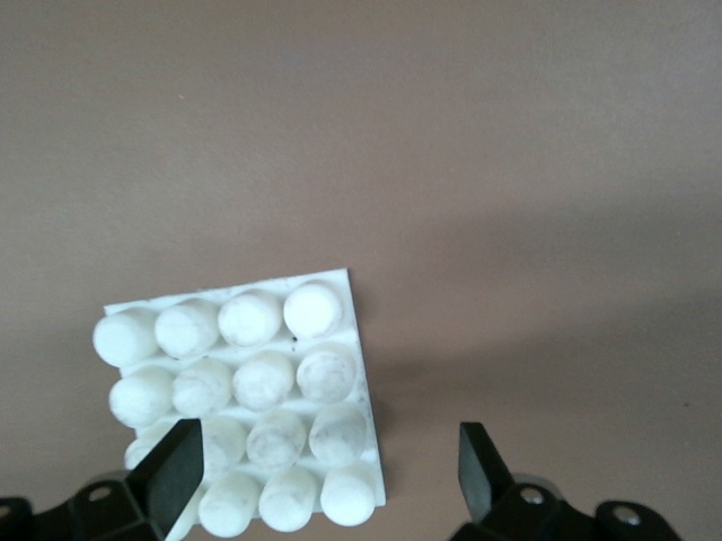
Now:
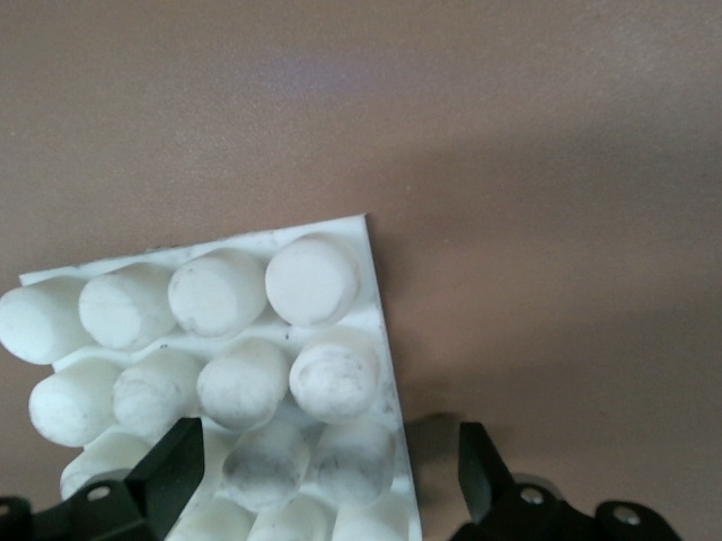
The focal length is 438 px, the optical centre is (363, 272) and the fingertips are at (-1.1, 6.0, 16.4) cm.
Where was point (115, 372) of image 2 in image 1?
[170, 374]
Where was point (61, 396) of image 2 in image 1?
[135, 389]
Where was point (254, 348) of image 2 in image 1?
[271, 357]
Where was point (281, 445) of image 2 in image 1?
[288, 422]
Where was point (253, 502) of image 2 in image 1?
[268, 464]
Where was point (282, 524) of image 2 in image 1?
[287, 482]
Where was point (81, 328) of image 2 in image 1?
[155, 342]
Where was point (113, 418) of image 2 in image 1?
[171, 405]
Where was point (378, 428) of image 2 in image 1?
[354, 411]
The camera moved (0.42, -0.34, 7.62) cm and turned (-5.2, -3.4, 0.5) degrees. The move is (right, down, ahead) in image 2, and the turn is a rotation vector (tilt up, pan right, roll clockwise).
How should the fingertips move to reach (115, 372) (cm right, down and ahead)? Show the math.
Match in image 1: (170, 374)
Lens distortion: small
Corrected for the turn = (170, 374) rotated by (5.2, 3.4, -0.5) degrees = (204, 332)
Parallax in x = 204 - 115 = 89 px
Pixels from centre = 204 - 363 = -159 px
Depth = (focal length * move right - pixels from centre * move ahead) / parallax = (438 * 0.42 - (-159) * 7.62) / 89 = (183.96 - (-1211.58)) / 89 = 1395.54 / 89 = 15.7 cm
Right of the camera = (x - centre x) * depth / focal length = (115 - 363) * 15.7 / 438 = -8.9 cm
Down from the camera = (y - centre y) * depth / focal length = (372 - 272) * 15.7 / 438 = 3.6 cm
From the fingertips = (right, down, depth) - fingertips = (-8.9, 3.6, 15.7) - (-1.1, 6.0, 16.4) = (-7.8, -2.4, -0.7) cm
Between the fingers? no
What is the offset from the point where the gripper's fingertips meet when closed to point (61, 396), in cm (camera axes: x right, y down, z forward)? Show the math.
Match in image 1: (135, 389)
Lens distortion: small
Corrected for the turn = (135, 389) rotated by (5.2, 3.4, -0.5) degrees = (172, 346)
Parallax in x = 172 - 61 = 111 px
Pixels from centre = 172 - 363 = -191 px
Depth = (focal length * move right - pixels from centre * move ahead) / parallax = (438 * 0.42 - (-191) * 7.62) / 111 = (183.96 - (-1455.42)) / 111 = 1639.38 / 111 = 14.8 cm
Right of the camera: about -10.4 cm
Down from the camera: about 4.2 cm
From the fingertips = (right, down, depth) - fingertips = (-10.4, 4.2, 14.8) - (-1.1, 6.0, 16.4) = (-9.3, -1.8, -1.6) cm
Between the fingers? no
